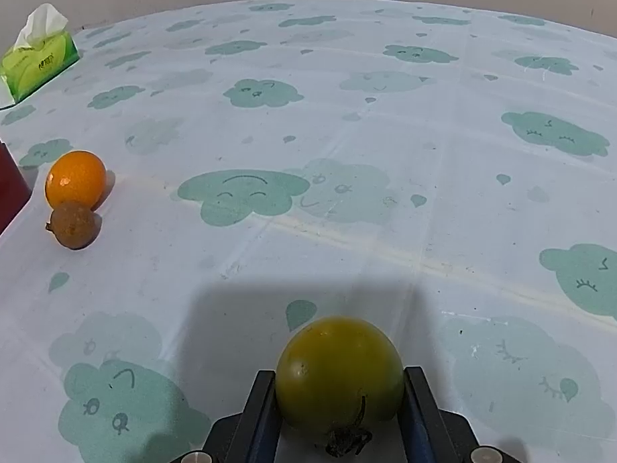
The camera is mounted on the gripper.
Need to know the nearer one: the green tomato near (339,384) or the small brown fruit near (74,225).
The green tomato is nearer the lens.

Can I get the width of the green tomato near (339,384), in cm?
I'd put it at 3.4 centimeters.

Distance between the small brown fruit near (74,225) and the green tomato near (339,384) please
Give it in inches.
Looks like 6.2 inches.

